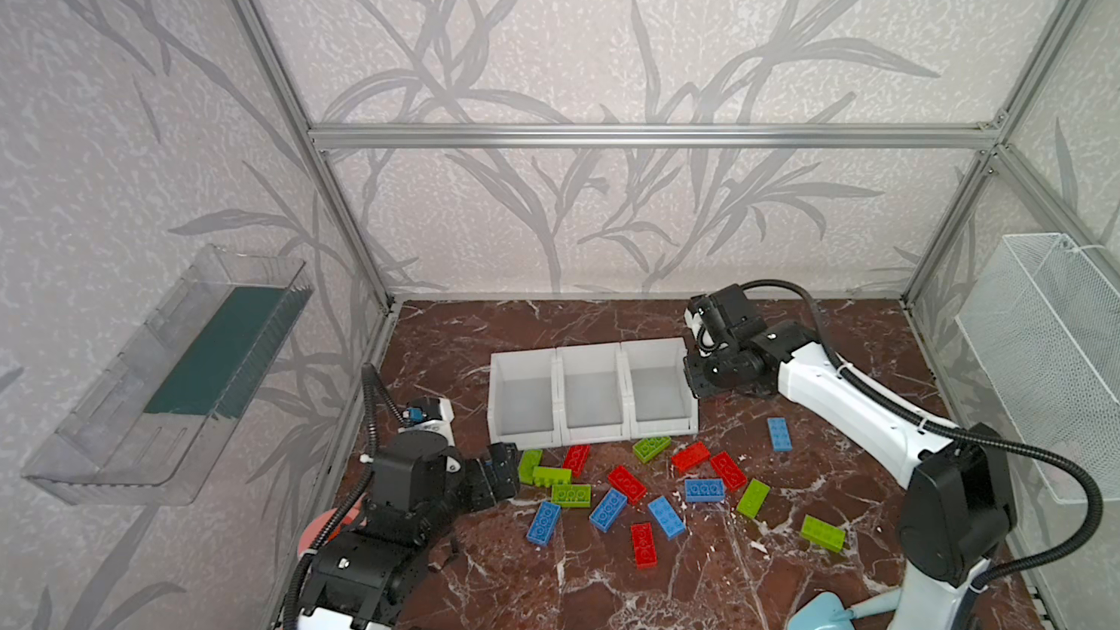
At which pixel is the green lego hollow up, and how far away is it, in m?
(563, 496), 0.919 m
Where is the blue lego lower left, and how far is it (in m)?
(543, 526), 0.883 m
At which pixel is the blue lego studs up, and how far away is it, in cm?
(668, 521), 89.3 cm
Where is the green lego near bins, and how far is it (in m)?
(650, 448), 0.973 m
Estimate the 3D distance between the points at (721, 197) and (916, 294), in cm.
51.6
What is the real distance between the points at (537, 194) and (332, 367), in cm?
52.2
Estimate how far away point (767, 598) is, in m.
0.832
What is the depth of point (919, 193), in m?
1.084
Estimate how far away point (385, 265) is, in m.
1.200
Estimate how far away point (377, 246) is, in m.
1.159
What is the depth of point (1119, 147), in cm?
76.2
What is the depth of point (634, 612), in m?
0.820
